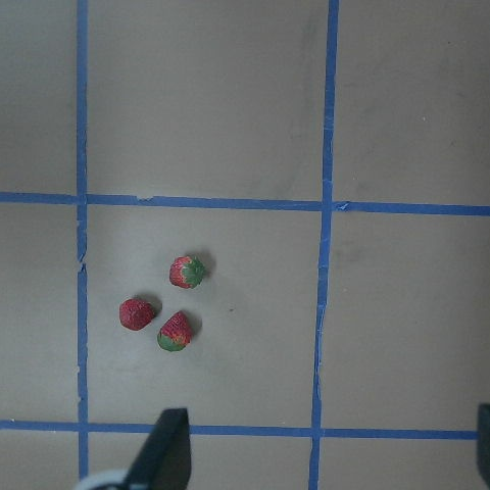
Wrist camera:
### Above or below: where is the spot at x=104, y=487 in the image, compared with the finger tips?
The spot at x=104, y=487 appears below the finger tips in the image.

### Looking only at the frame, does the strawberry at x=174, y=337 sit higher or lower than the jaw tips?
In the frame, the strawberry at x=174, y=337 appears higher than the jaw tips.

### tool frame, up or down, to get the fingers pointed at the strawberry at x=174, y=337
It's down in the gripper's frame.

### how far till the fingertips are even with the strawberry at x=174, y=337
About 284 millimeters, forward only.

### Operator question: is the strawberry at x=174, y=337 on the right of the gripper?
nope

